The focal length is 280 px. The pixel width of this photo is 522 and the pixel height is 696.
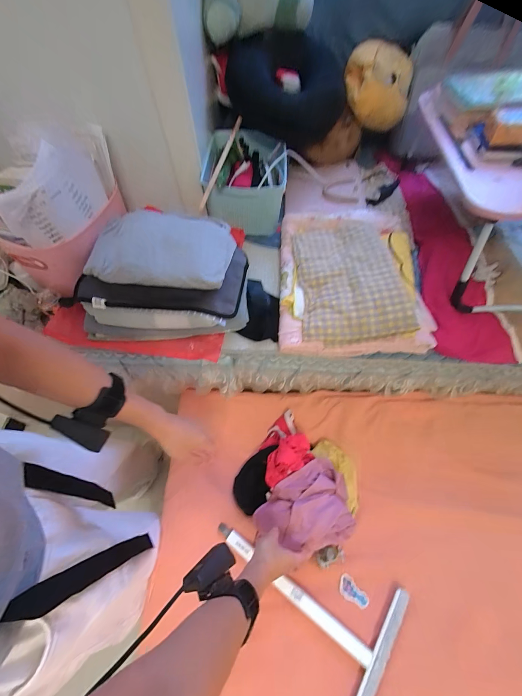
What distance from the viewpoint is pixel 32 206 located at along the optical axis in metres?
0.541

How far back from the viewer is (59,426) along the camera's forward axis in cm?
35.1

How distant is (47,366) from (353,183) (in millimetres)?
987

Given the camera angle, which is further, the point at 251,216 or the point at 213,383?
the point at 251,216

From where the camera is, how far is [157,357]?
679 mm

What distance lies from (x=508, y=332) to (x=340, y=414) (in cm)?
42.9

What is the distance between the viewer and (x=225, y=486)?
66.3 cm

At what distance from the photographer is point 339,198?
898mm

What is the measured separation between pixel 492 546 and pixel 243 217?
103.9cm

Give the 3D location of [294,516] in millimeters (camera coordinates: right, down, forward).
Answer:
(68, 345, 565)

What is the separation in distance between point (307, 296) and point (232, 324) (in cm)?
19.2

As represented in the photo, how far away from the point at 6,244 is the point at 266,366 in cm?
66.1

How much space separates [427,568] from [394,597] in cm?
10.2

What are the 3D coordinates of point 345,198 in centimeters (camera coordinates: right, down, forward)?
(26.4, -46.9, 89.3)

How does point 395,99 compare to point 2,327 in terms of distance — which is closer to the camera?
point 2,327

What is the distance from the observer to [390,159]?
3.230ft

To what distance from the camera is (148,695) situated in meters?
0.195

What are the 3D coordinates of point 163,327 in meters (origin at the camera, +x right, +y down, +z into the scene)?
(-0.233, -0.048, 0.662)

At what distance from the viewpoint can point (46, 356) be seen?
0.994 feet

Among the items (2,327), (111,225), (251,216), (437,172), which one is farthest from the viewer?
(437,172)

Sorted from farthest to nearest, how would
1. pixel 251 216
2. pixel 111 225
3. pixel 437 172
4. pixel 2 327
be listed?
pixel 437 172 > pixel 251 216 > pixel 111 225 > pixel 2 327

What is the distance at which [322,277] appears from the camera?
70.0 centimetres

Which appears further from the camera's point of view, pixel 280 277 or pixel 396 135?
pixel 396 135
